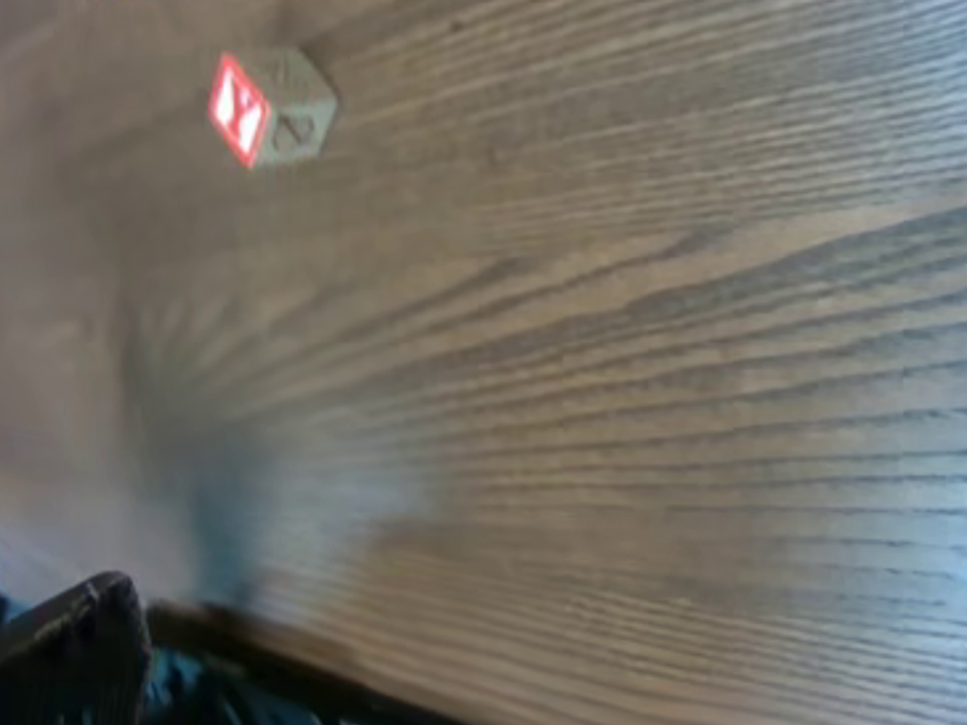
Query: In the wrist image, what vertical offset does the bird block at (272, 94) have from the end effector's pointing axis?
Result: 1.4 centimetres up
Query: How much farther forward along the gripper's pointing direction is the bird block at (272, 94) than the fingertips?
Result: approx. 23.1 centimetres
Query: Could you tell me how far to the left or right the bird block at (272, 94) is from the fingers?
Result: 10.0 centimetres left
